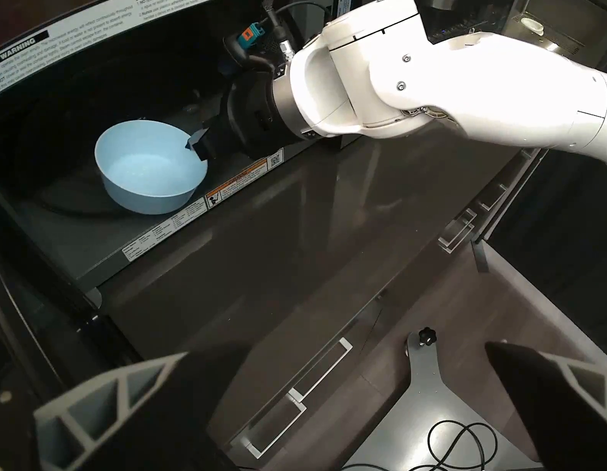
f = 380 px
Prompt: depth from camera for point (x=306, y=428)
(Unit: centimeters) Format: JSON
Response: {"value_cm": 112.8}

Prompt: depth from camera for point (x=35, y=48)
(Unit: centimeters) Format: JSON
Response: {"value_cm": 24.9}

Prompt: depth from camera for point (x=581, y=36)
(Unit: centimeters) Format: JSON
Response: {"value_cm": 114.7}

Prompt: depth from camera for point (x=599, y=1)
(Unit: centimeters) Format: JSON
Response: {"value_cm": 119.6}

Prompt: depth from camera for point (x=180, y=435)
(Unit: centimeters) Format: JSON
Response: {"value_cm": 8.6}

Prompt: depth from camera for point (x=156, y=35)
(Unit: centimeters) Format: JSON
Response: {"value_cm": 65.2}

